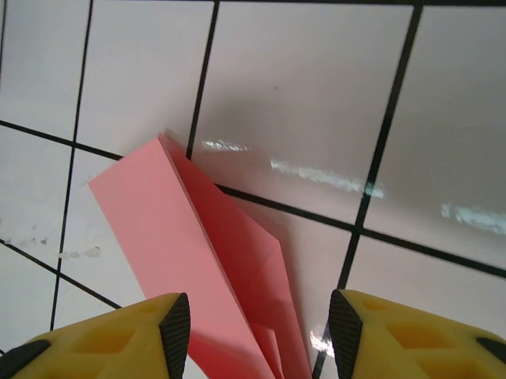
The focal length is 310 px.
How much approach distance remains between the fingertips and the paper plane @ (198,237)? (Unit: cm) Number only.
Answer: 4.7
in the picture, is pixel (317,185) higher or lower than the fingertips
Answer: higher
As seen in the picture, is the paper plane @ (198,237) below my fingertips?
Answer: no
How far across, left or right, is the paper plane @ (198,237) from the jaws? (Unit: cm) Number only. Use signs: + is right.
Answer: -2.7
